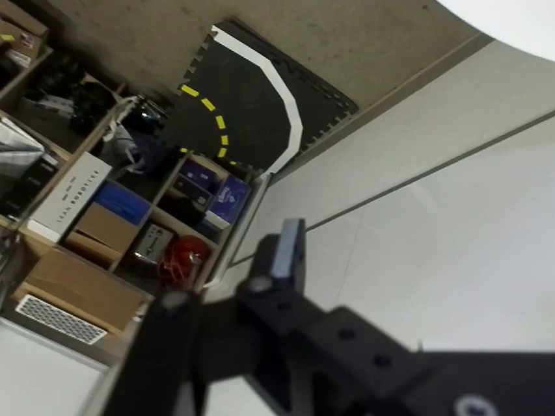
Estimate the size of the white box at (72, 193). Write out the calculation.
Actual size ≈ 42.8 cm
Edges: (40, 234), (99, 159)
Size in pixels = √((99 − 40)² + (234 − 159)²) = 95 px
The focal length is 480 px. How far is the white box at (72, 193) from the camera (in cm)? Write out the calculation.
Depth = focal length × actual size ÷ size in pixels = 480 × 42.8 ÷ 95 = 216.3 cm
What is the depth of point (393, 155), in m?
1.658
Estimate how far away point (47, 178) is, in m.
2.166
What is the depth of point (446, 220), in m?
1.188
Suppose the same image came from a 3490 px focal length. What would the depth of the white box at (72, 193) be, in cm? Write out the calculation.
Depth = focal length × actual size ÷ size in pixels = 3490 × 42.8 ÷ 95 = 1572.3 cm
